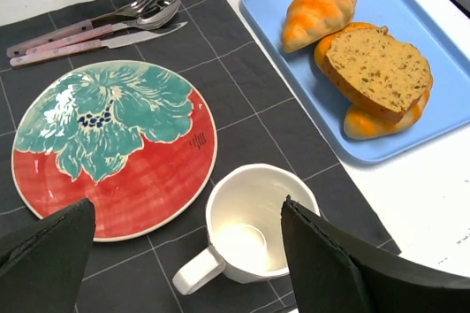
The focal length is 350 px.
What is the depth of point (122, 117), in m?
0.402
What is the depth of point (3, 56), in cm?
44.7
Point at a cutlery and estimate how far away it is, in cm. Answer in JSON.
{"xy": [112, 42], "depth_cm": 45.6}
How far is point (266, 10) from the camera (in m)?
0.483
